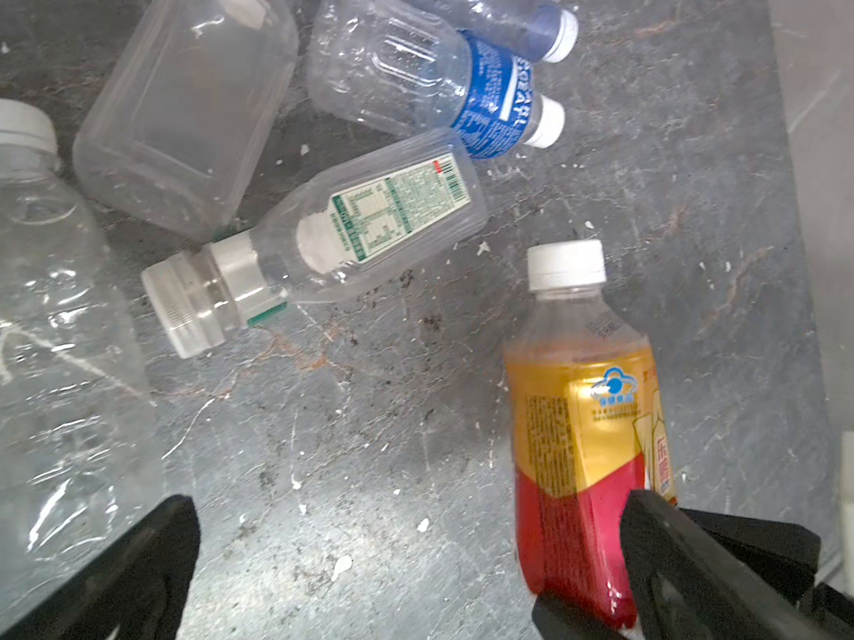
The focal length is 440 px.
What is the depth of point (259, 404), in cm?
22.6
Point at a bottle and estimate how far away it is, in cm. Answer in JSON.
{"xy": [585, 430], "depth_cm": 15.7}
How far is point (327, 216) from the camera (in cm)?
19.3
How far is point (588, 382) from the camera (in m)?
0.157
